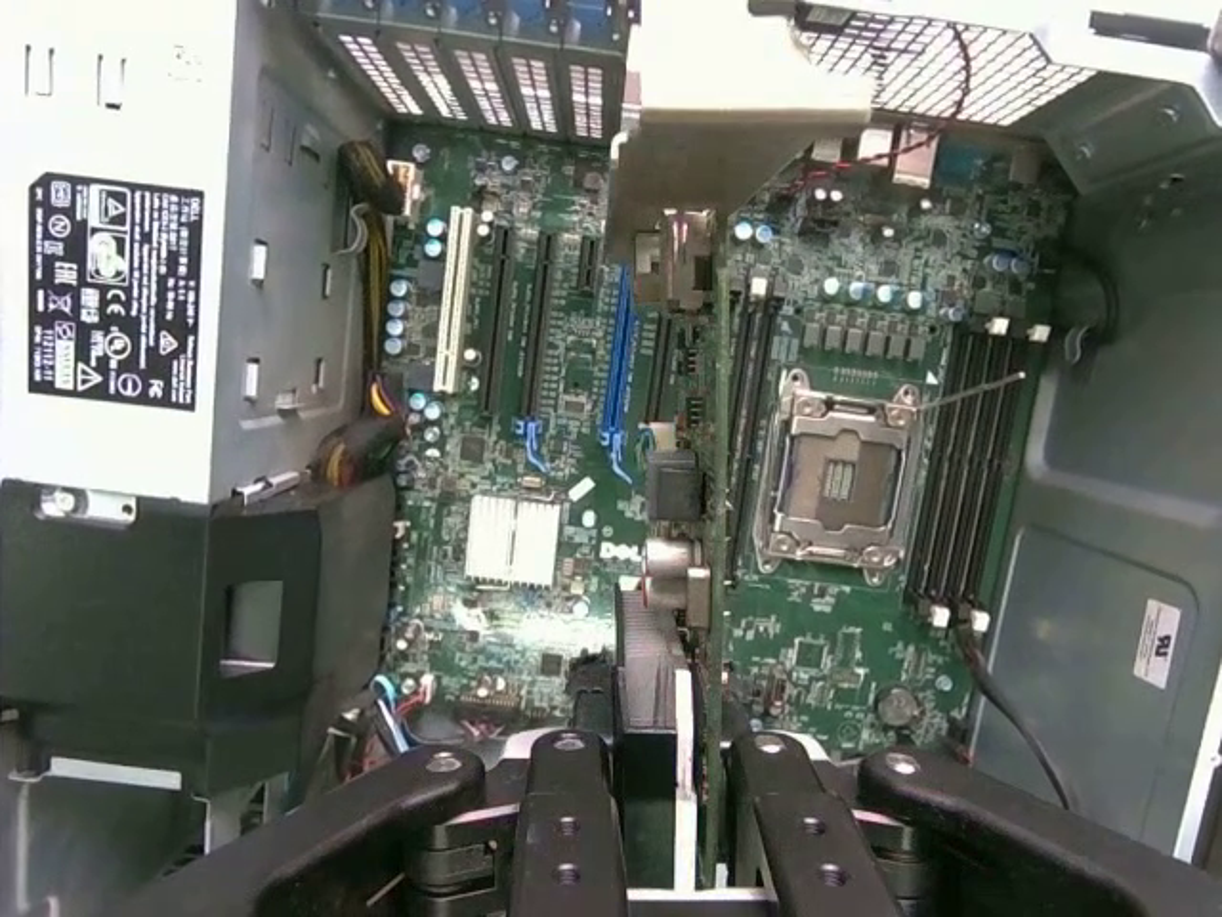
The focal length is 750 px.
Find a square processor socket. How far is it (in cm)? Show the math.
Location: (833, 505)
Opposite edges: (827, 561), (849, 398)
Size in the image = sqrt((849 - 827)**2 + (561 - 398)**2) = 164 px
Actual size ~ 8.2 cm
Depth = focal length * actual size / size in the image = 750 * 8.2 / 164 = 37.5 cm
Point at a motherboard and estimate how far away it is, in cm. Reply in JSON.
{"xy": [884, 319], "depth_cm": 36.7}
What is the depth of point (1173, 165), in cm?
26.6
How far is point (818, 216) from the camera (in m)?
0.350
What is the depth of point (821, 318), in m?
0.367
